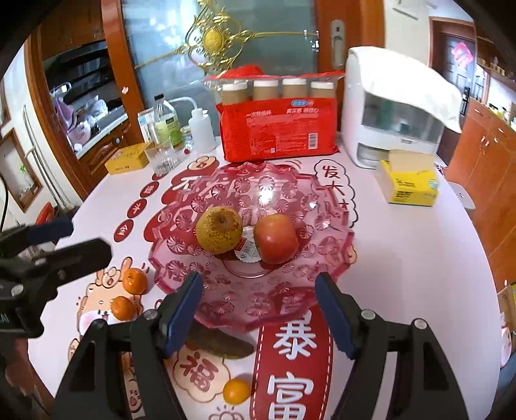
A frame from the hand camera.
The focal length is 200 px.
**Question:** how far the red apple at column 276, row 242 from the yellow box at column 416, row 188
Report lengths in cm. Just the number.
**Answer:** 31.5

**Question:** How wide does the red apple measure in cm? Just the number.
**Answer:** 5.3

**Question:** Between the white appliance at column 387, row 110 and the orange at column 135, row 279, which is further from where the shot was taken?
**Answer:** white appliance

